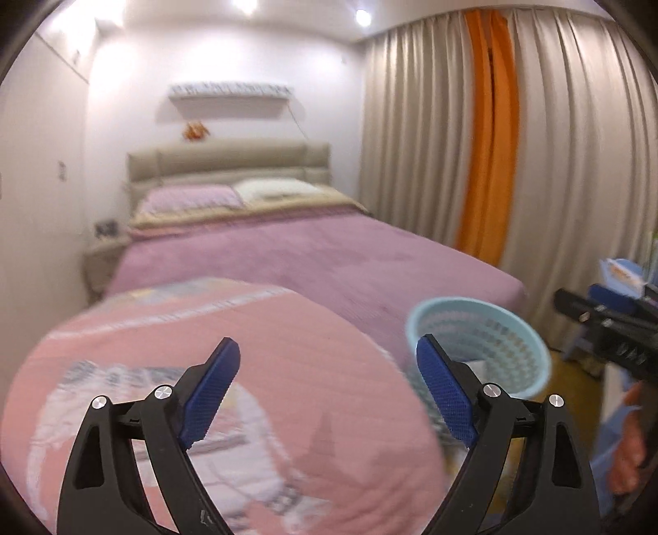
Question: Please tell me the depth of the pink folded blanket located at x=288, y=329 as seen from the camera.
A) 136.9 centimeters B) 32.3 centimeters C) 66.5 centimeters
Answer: B)

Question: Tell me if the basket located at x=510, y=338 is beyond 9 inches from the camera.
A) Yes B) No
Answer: A)

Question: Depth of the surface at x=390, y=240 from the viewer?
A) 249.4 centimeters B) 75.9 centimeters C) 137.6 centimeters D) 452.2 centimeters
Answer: C)

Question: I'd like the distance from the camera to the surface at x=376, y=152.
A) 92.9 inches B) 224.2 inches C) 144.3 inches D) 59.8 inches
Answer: A)

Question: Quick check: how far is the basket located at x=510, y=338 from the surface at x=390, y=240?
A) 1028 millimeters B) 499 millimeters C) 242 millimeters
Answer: A)

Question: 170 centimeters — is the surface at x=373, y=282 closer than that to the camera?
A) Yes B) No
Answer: A)

